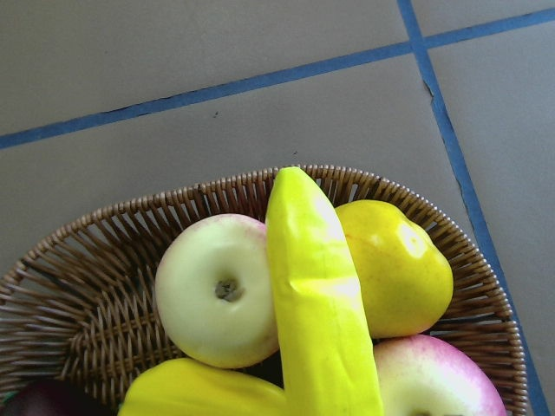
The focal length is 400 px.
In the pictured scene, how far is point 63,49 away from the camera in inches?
12.05

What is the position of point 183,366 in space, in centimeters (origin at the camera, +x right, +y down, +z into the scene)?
(-5.0, 8.4, 21.0)

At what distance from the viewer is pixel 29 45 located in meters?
0.31

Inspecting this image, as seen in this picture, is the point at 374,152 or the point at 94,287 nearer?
the point at 94,287

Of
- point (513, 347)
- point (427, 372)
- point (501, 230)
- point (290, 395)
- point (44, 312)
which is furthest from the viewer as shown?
point (501, 230)

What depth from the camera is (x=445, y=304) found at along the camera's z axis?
0.20 metres

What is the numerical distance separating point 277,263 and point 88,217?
126 mm

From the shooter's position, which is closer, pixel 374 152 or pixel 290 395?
pixel 290 395

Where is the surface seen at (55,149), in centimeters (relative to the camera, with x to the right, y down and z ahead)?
(-16.2, -4.2, 29.1)

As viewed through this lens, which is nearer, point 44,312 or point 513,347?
point 513,347

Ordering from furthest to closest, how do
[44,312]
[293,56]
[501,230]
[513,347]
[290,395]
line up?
[293,56], [501,230], [44,312], [513,347], [290,395]

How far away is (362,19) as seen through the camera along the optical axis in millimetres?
306

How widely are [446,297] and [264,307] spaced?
91mm

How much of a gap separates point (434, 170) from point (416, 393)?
15.8 centimetres

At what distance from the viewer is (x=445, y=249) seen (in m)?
0.24

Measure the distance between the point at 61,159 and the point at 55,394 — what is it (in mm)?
159

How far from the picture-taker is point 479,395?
7.09 inches

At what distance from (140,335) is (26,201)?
0.420ft

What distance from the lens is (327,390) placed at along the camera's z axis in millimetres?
154

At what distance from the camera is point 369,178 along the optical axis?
0.776 feet

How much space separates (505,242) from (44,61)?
361 mm

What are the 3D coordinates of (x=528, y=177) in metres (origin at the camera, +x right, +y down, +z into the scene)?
(0.176, -0.021, 0.281)

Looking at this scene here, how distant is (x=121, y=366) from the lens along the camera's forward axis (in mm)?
253
